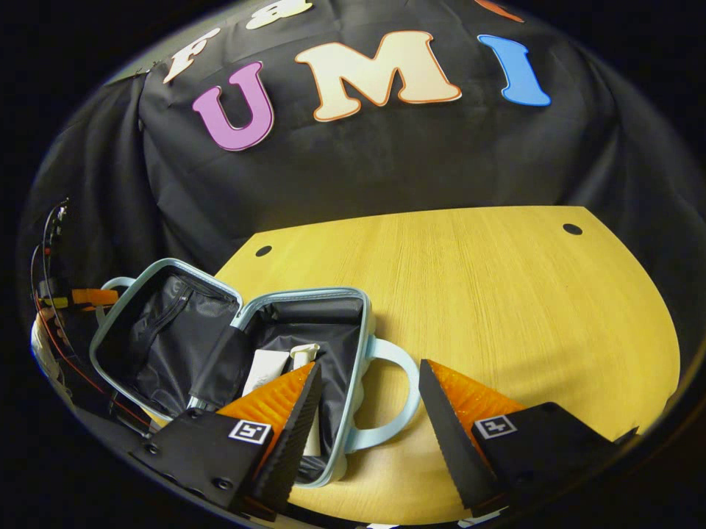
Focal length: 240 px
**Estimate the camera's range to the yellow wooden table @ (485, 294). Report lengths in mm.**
Around 340 mm.

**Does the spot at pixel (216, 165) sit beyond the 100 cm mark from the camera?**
No.

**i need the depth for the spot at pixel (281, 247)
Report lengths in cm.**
Around 67.1 cm.

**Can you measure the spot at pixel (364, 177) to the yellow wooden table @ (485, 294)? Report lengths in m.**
Around 0.454 m.

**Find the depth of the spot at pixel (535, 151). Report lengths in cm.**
Around 41.4 cm.

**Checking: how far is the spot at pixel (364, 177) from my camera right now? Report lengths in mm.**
Around 597 mm.

